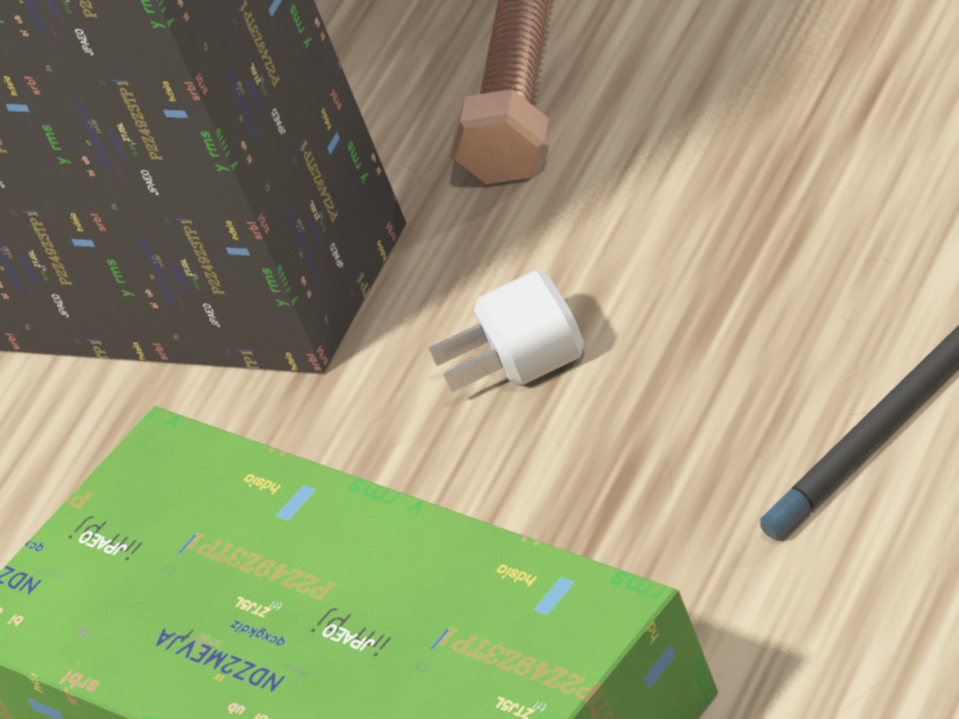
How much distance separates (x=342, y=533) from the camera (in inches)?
42.11

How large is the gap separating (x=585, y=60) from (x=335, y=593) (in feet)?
0.829

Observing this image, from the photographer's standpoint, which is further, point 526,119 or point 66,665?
point 526,119

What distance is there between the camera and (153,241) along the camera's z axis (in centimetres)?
116.4

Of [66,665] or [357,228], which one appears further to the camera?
[357,228]

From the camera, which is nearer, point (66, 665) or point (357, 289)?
point (66, 665)

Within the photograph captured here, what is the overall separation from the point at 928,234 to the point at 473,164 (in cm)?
14.3

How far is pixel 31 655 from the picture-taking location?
42.17 inches

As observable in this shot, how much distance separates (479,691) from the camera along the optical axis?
1.014 meters

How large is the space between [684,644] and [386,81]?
0.297m

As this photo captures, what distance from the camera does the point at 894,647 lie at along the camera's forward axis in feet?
3.408

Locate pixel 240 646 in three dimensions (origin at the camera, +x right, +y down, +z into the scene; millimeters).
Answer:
(-60, 72, 1051)

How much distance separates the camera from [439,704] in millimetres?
1015

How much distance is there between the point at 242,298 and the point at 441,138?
4.09 inches

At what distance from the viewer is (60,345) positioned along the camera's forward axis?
3.990 ft

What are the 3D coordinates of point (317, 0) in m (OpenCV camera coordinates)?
(-0.051, -0.112, 1.310)

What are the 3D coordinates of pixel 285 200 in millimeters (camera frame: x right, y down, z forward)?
(-54, -44, 1154)

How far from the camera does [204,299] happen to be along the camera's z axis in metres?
1.174

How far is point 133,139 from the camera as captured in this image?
113.5 cm

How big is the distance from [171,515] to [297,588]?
52 millimetres

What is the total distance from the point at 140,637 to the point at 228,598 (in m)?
0.024
